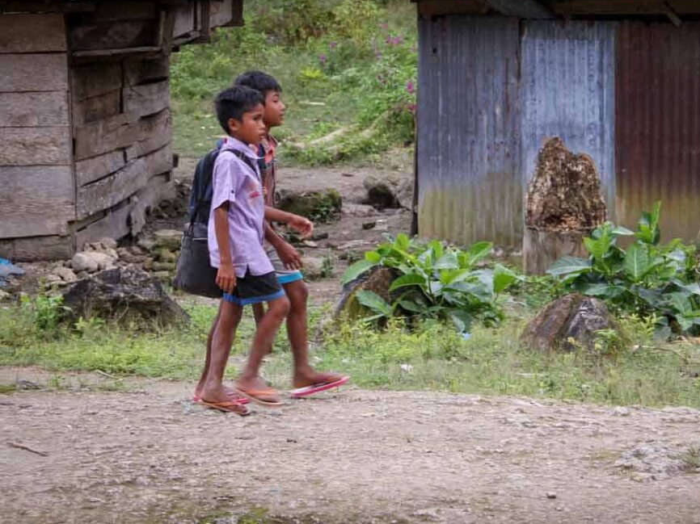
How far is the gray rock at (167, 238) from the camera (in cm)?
2307.8
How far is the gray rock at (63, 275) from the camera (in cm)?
1970.3
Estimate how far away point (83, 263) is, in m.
20.156
